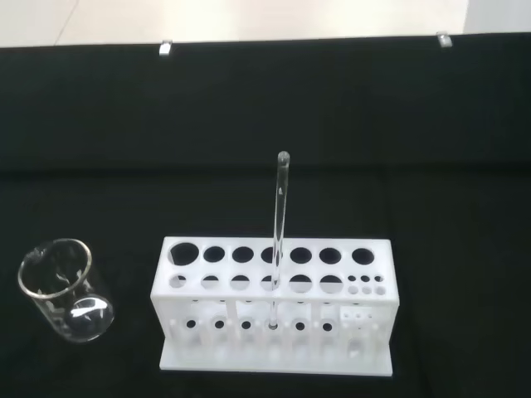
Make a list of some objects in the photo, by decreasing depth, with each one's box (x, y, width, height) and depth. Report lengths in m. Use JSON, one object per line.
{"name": "metal clip", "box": [159, 41, 14, 15], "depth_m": 0.931}
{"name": "metal clip", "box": [436, 32, 17, 16], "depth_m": 0.912}
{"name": "white test tube rack", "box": [151, 237, 248, 139], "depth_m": 0.538}
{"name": "glass beaker", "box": [18, 239, 96, 103], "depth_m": 0.524}
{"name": "glass stirring rod", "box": [269, 151, 21, 179], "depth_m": 0.362}

